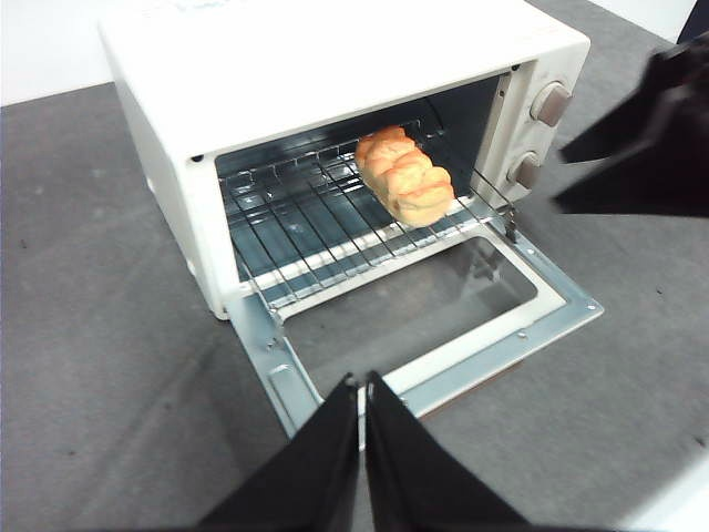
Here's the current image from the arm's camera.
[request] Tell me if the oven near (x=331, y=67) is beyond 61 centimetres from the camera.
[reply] nope
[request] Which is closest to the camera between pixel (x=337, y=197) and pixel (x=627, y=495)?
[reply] pixel (x=627, y=495)
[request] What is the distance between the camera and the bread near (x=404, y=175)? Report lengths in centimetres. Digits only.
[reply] 42.5
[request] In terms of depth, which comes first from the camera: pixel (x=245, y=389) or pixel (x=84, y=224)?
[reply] pixel (x=245, y=389)
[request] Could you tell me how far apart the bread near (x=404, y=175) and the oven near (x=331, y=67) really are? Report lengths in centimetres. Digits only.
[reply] 10.7
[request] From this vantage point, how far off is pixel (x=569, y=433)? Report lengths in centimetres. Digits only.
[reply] 40.8
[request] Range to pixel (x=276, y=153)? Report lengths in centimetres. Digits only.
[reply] 54.2
